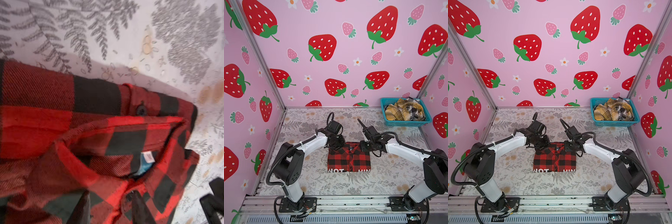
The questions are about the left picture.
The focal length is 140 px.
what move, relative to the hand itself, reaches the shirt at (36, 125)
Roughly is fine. left by 51 mm; up by 37 mm; forward by 24 mm
